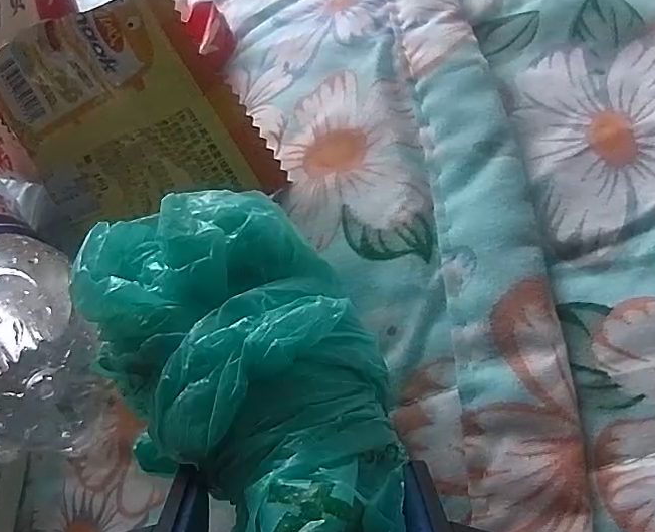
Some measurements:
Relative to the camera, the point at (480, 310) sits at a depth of 5.4 inches.
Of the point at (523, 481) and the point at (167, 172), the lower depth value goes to the point at (523, 481).
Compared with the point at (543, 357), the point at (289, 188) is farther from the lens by 2.4 inches.
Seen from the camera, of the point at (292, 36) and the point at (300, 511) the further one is the point at (292, 36).
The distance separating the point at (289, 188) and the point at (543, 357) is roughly 3.7 inches.
